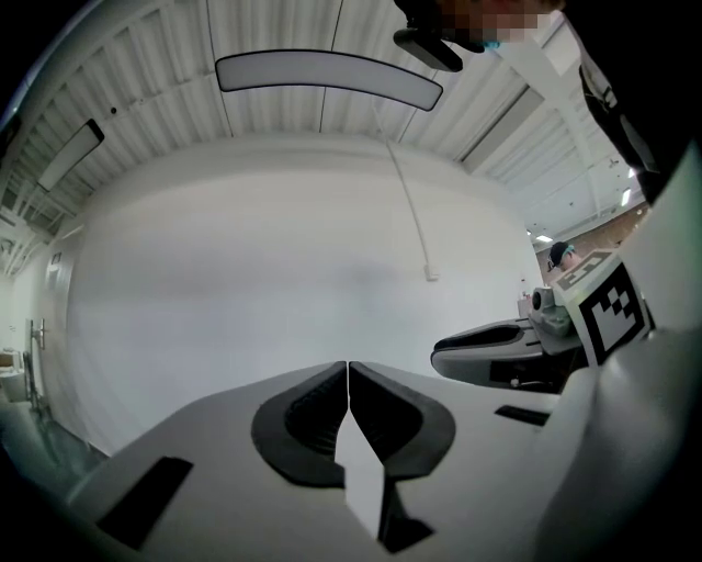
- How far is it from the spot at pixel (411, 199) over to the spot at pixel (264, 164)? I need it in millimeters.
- Taking depth into account, the spot at pixel (411, 199) and the spot at pixel (264, 164) are 1014 mm apart.
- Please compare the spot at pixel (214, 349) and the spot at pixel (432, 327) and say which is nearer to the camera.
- Of the spot at pixel (214, 349) and the spot at pixel (432, 327), the shallower in depth is the spot at pixel (214, 349).
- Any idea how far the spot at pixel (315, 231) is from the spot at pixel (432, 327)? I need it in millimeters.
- Between the spot at pixel (315, 231) and the spot at pixel (432, 327), the distance is 771 mm.
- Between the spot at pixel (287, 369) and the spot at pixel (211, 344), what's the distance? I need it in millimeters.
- The spot at pixel (287, 369) and the spot at pixel (211, 344) are 373 mm apart.
